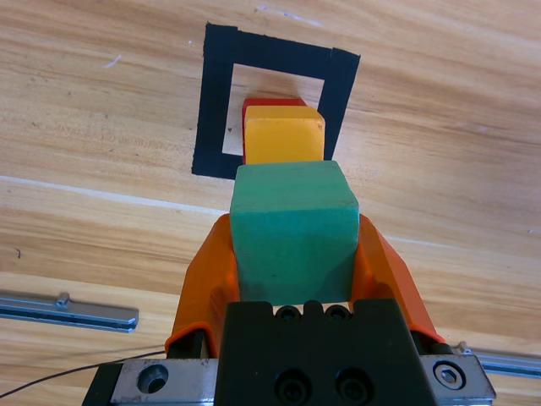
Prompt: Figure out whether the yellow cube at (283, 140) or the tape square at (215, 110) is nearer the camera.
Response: The yellow cube.

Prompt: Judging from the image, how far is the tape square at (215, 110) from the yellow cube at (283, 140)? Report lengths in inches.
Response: 3.6 inches.

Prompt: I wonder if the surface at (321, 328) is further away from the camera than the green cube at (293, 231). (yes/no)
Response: No.

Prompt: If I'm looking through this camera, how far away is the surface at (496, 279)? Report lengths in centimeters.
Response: 30.4 centimeters.

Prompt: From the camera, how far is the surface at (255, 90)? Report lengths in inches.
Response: 9.0 inches.

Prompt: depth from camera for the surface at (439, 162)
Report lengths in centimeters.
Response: 25.4 centimeters.

